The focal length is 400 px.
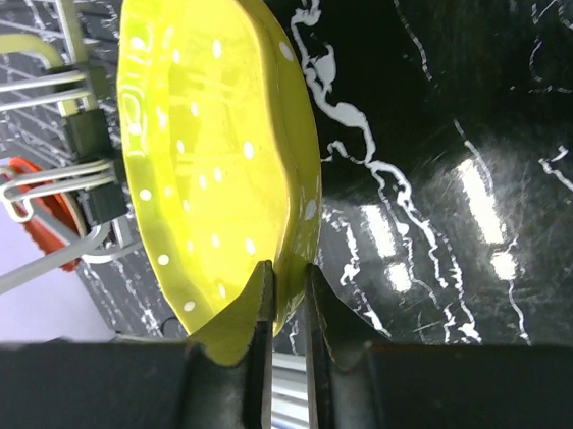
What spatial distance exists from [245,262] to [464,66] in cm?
13.5

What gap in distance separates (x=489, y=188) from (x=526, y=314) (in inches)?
2.73

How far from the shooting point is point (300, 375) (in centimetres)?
37.4

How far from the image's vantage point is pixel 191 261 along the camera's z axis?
244 millimetres

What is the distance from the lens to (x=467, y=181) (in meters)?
0.189

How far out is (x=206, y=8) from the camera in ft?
0.586

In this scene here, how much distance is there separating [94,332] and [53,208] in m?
0.406

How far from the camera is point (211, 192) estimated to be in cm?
22.1

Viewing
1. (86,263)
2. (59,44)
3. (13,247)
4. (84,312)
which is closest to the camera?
(59,44)

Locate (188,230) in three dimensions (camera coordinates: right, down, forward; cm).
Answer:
(-6.0, 1.0, 24.5)

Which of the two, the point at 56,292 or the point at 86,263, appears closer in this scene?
the point at 86,263

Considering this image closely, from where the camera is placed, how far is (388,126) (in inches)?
8.04

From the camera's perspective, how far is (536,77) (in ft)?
0.502

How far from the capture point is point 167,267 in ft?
0.816

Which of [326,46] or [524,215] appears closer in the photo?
[524,215]

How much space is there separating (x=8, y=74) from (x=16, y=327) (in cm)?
47.5

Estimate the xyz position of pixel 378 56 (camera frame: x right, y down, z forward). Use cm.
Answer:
(4.5, -7.7, 19.3)

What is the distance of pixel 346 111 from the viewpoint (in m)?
0.218

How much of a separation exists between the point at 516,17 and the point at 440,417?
16.8 cm

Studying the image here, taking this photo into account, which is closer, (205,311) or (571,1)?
(571,1)

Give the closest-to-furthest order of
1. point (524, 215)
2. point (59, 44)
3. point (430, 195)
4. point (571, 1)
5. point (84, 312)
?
point (571, 1)
point (524, 215)
point (430, 195)
point (59, 44)
point (84, 312)

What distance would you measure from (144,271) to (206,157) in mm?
350

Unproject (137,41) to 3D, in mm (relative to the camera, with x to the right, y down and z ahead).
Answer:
(-80, -93, 214)
